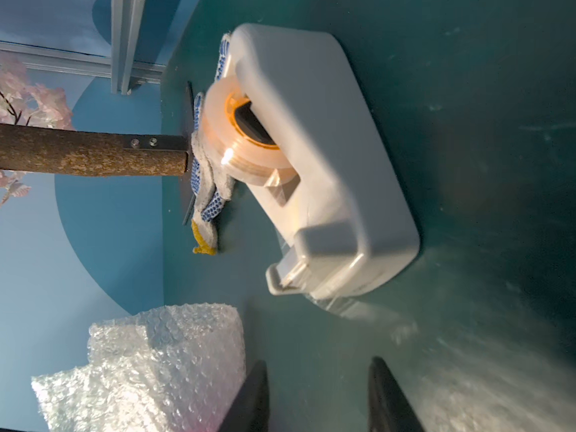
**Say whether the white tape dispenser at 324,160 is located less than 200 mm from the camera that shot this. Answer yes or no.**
Yes.

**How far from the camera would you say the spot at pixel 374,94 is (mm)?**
144 mm.

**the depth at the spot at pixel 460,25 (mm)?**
105 mm.

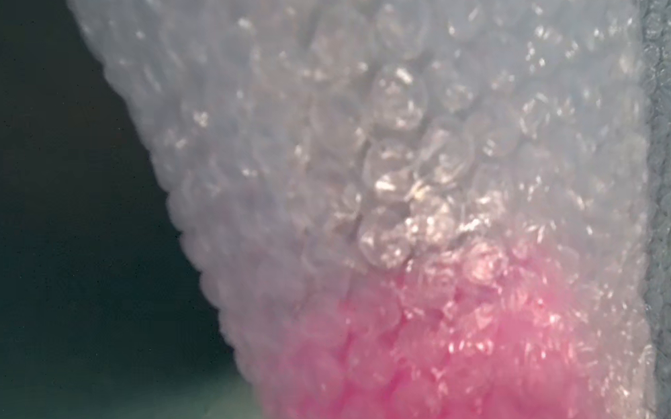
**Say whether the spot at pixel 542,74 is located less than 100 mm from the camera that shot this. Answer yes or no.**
Yes.

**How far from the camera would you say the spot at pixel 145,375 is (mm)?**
160 mm.

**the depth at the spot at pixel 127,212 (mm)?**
160 mm.

